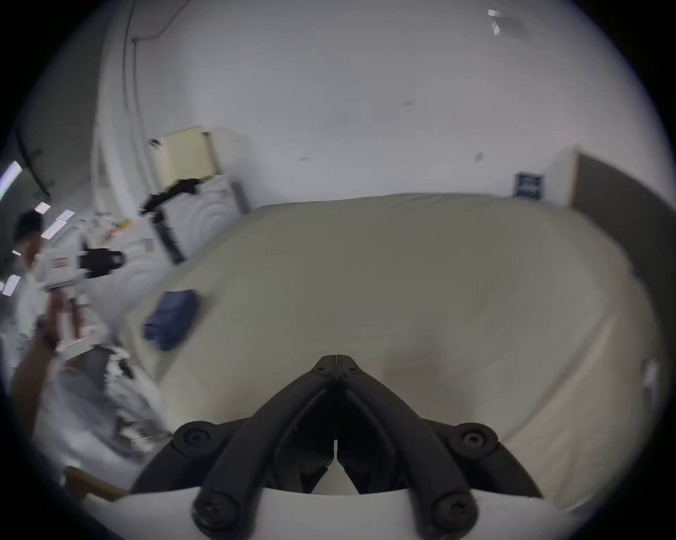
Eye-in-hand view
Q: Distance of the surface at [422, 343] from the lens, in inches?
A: The depth is 11.6 in.
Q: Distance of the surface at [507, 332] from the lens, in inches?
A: The depth is 10.2 in.
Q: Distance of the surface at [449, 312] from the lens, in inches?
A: The depth is 13.0 in.
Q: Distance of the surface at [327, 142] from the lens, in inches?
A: The depth is 38.8 in.
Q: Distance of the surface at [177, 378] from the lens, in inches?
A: The depth is 12.0 in.
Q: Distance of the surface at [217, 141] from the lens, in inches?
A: The depth is 47.1 in.
